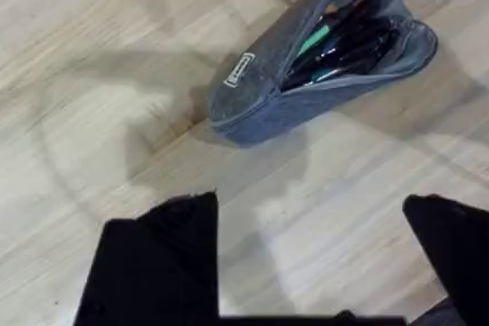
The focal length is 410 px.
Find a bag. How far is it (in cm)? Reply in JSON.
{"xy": [313, 85], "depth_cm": 36.4}
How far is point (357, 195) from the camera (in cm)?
48.4
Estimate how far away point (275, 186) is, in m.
0.47
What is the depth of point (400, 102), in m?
0.47
